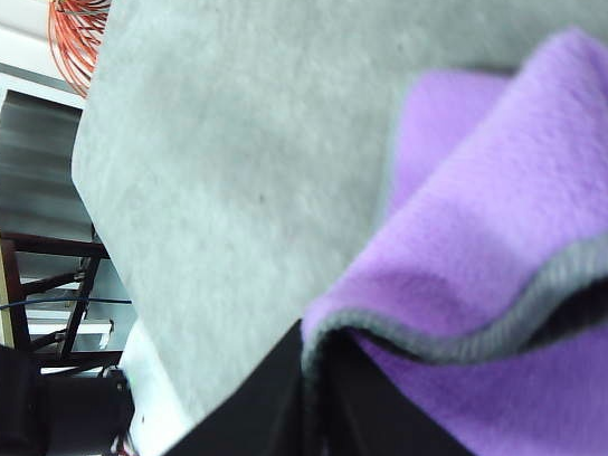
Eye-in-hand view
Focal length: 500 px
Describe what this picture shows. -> A close, tilted view shows a folded purple cloth with grey edging on a grey surface, with orange wires and a dark frame in the background.
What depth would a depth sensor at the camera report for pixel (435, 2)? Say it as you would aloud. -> two hundred thirteen millimetres
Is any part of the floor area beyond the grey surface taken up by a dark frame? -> Yes, a dark frame is visible past the edge of the grey surface.
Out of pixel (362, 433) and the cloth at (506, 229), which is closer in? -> pixel (362, 433)
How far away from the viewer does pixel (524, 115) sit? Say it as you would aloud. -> one hundred twenty-eight millimetres
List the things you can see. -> Purple cloth, grey surface, orange wires, dark frame, black gripper parts
